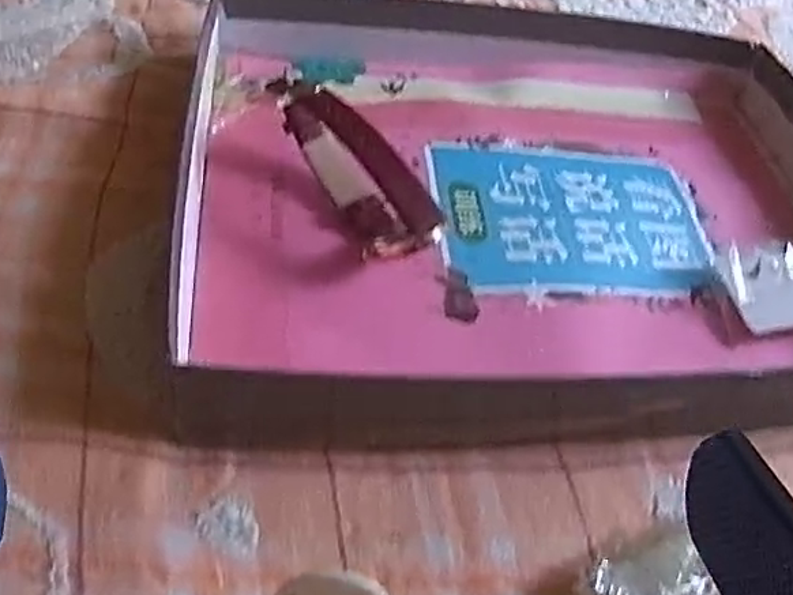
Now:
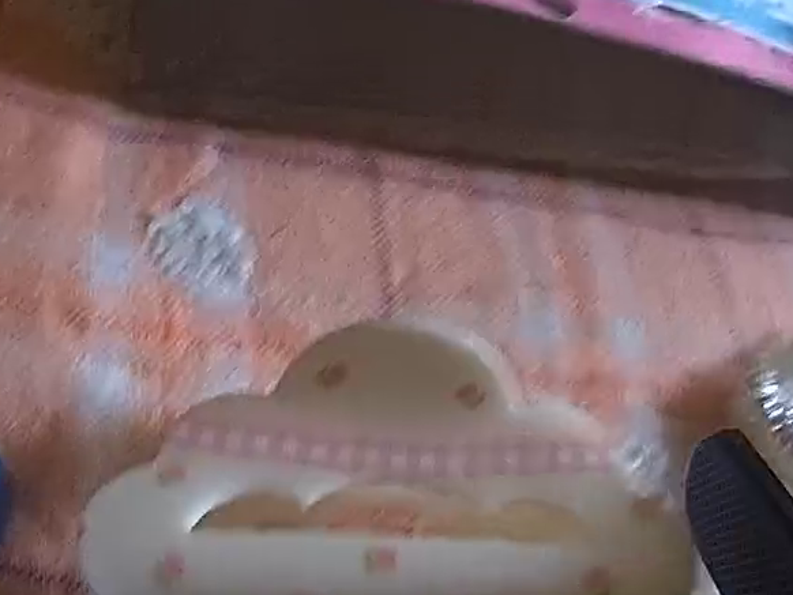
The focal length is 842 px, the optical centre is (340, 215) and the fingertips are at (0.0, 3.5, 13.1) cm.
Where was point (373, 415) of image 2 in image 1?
out of view
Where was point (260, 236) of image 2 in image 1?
[262, 517]
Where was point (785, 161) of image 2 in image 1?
[634, 409]
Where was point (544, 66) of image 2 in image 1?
[417, 401]
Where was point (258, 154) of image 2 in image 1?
[259, 465]
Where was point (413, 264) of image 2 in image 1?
[356, 523]
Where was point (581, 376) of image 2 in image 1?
[465, 579]
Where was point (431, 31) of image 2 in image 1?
[341, 397]
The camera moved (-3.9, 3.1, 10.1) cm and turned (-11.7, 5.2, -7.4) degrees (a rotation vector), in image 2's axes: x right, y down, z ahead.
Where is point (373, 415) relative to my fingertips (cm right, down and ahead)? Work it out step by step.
Match in image 1: out of view, so can't triangulate
Depth ≈ 10.6 cm
Right of the camera = (x - centre x) · depth / focal length = (373 - 340) · 10.6 / 842 = 0.4 cm
Down from the camera = (y - centre y) · depth / focal length = (415 - 215) · 10.6 / 842 = 2.5 cm
From the fingertips = (right, down, depth) - fingertips = (0.4, 2.5, 10.6) - (0.0, 3.5, 13.1) = (0.4, -1.0, -2.5) cm
If I closed now, would that point be between the fingertips? maybe
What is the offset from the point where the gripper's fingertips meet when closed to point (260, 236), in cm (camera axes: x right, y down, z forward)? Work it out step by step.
Match in image 1: (262, 517)
Lens distortion: too large to triangulate
Depth ≈ 14.4 cm
Right of the camera = (x - centre x) · depth / focal length = (260 - 340) · 14.4 / 842 = -1.4 cm
Down from the camera = (y - centre y) · depth / focal length = (236 - 215) · 14.4 / 842 = 0.4 cm
From the fingertips = (right, down, depth) - fingertips = (-1.4, 0.4, 14.4) - (0.0, 3.5, 13.1) = (-1.4, -3.1, 1.3) cm
If I closed now, would that point be between the fingertips? no
